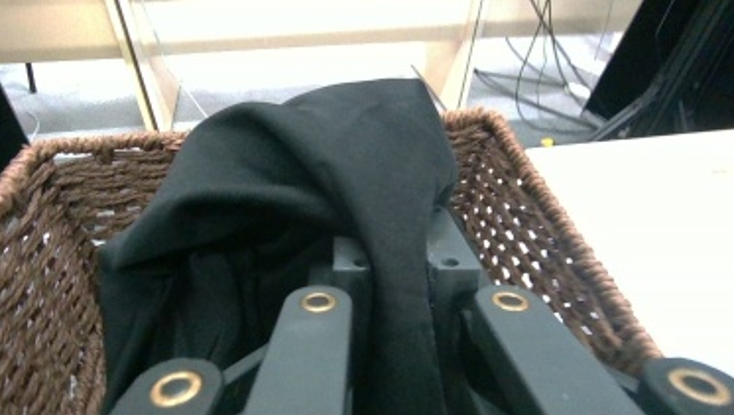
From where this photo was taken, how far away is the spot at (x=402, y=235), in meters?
0.09 meters
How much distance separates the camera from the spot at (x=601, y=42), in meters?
1.84 meters
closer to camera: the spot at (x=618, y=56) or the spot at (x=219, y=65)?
the spot at (x=618, y=56)
